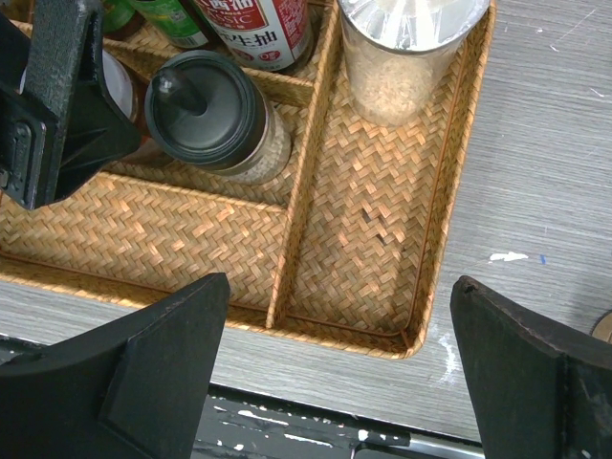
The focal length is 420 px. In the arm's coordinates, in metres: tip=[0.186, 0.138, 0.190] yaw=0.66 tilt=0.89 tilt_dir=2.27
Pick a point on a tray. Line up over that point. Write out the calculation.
Tray: pixel (322, 239)
Where the gripper would land: (351, 260)
Gap right in the image ≈ -0.023 m
Gap up in the image ≈ 0.016 m
Image right, in the arm's axes = (cos(yaw), sin(yaw)) = (cos(0.66), sin(0.66)) = (0.790, 0.613)
Image up, in the arm's axes = (-sin(yaw), cos(yaw)) = (-0.613, 0.790)
Move = gap right × image right + gap up × image up = -0.023 × (0.790, 0.613) + 0.016 × (-0.613, 0.790) = (-0.028, -0.001) m
Target = tip + move = (0.186, 0.138) + (-0.028, -0.001) = (0.158, 0.137) m
Distance to move = √((-0.028)² + (-0.001)²) = 0.028 m
Lined up already (within 0.02 m)? 0.028 ≥ 0.02, so no
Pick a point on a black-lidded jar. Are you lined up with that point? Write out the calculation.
Black-lidded jar: pixel (215, 123)
Where the gripper would land: (351, 260)
Gap right in the image ≈ -0.068 m
Gap up in the image ≈ 0.077 m
Image right, in the arm's axes = (cos(yaw), sin(yaw)) = (cos(0.66), sin(0.66)) = (0.790, 0.613)
Image up, in the arm's axes = (-sin(yaw), cos(yaw)) = (-0.613, 0.790)
Move = gap right × image right + gap up × image up = -0.068 × (0.790, 0.613) + 0.077 × (-0.613, 0.790) = (-0.101, 0.019) m
Target = tip + move = (0.186, 0.138) + (-0.101, 0.019) = (0.085, 0.157) m
Distance to move = √((-0.101)² + 0.019²) = 0.103 m
Lined up (within 0.02 m)? 0.103 ≥ 0.02, so no
